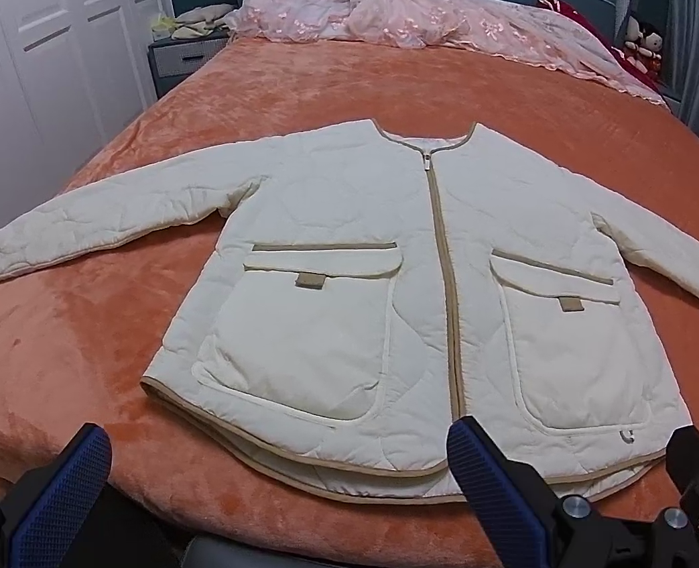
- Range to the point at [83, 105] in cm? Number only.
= 125.6
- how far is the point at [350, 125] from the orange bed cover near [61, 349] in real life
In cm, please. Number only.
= 54.3
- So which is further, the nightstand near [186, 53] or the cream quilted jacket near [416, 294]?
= nightstand
